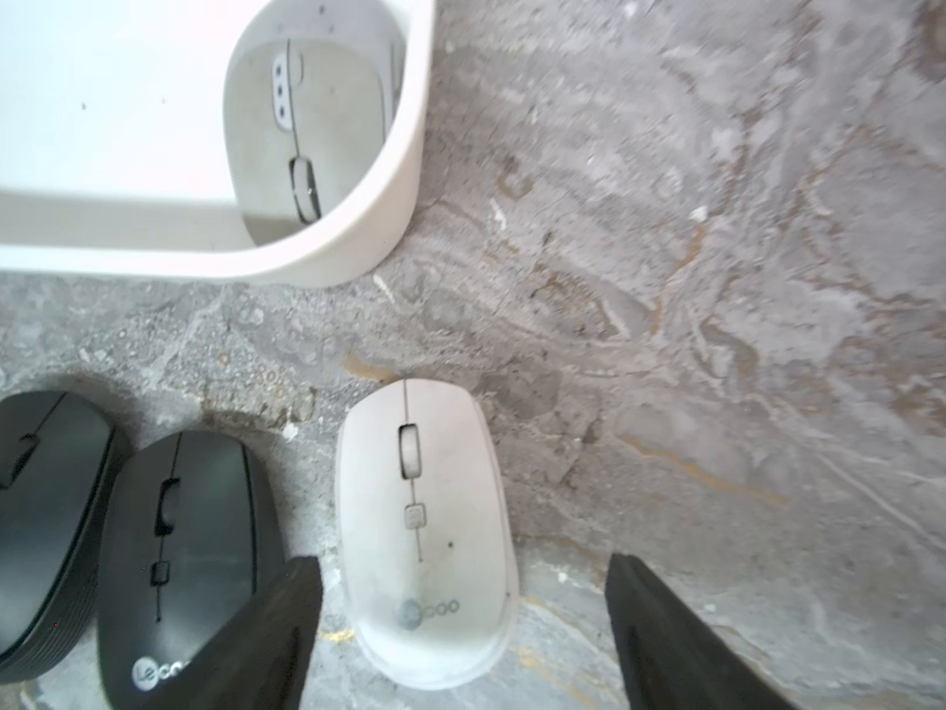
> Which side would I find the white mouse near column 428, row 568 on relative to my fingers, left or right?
left
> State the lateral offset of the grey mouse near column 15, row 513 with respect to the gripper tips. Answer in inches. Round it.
left 6 in
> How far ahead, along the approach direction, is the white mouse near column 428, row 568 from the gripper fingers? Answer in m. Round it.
0.02 m
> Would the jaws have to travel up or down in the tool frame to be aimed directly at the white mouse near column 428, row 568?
down
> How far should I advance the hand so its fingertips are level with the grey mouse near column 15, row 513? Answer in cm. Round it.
4 cm
